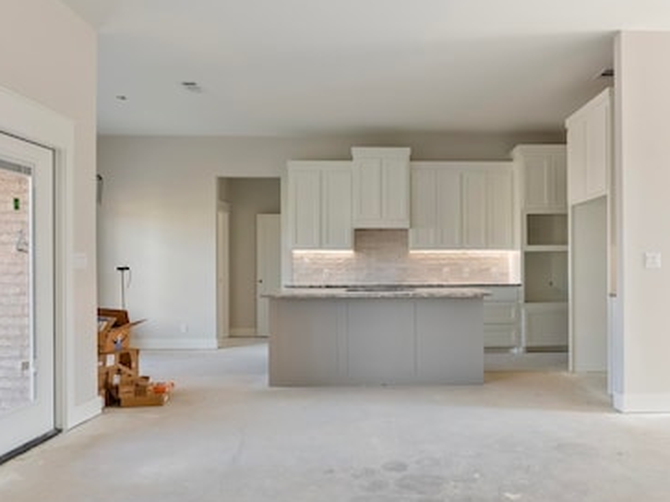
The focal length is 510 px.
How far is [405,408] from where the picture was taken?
3.94m

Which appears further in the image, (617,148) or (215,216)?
(215,216)

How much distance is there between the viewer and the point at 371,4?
3.53 m

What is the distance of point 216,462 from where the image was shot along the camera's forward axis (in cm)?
301

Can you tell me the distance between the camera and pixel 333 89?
5361mm

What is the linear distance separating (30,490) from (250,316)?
18.6 ft

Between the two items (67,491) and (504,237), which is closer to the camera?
(67,491)

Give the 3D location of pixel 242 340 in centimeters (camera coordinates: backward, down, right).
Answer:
(-794, 137, -135)

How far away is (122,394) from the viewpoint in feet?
14.1

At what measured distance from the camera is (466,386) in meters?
4.61

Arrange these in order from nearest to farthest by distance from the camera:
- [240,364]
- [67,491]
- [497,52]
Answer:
[67,491]
[497,52]
[240,364]

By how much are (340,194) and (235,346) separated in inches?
104

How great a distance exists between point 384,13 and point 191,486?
10.6 ft

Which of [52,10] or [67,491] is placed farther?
[52,10]

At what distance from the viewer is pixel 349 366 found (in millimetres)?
4815

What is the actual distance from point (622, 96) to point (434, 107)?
8.12ft

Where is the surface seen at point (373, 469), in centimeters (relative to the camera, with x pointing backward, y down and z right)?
(-279, 121, 23)

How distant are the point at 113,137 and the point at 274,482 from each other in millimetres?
6192

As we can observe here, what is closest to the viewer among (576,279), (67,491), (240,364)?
(67,491)

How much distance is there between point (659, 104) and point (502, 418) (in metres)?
2.67

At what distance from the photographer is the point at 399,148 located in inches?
270

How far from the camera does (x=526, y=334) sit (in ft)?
20.9

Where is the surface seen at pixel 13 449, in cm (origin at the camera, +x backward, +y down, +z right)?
(-328, 119, -189)
